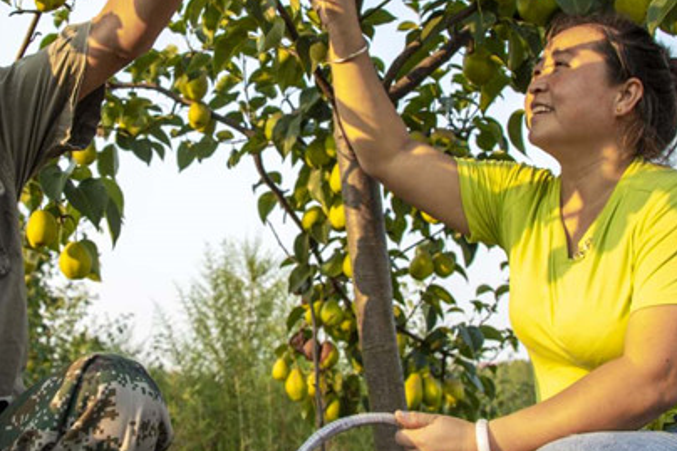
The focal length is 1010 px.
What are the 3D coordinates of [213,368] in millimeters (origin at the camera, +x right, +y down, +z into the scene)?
(-542, 616, 4387)

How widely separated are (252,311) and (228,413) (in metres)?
0.46

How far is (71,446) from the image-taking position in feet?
5.26

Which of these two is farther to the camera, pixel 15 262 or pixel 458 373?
pixel 458 373

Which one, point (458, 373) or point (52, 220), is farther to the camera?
point (458, 373)

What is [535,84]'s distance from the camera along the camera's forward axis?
186 centimetres

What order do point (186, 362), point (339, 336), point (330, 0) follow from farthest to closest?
point (186, 362) → point (339, 336) → point (330, 0)

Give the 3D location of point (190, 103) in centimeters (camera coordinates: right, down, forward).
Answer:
(-38, -31, 255)

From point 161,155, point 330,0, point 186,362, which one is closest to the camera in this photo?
point 330,0

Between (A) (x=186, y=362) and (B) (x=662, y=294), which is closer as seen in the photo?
(B) (x=662, y=294)

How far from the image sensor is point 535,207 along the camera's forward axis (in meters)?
1.96

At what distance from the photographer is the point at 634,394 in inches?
63.4

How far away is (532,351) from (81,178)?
3.19 ft

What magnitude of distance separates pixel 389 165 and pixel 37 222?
795 millimetres

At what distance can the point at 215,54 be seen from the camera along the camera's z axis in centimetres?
217

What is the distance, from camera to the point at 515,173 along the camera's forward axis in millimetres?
2024

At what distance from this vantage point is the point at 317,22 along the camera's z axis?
8.35 feet

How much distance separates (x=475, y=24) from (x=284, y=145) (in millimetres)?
561

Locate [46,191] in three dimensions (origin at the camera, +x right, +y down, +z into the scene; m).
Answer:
(-0.59, -0.07, 1.99)

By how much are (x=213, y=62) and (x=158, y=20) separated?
53 cm

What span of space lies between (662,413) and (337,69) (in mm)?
840

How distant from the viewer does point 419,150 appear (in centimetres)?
206

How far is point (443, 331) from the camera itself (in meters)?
2.85
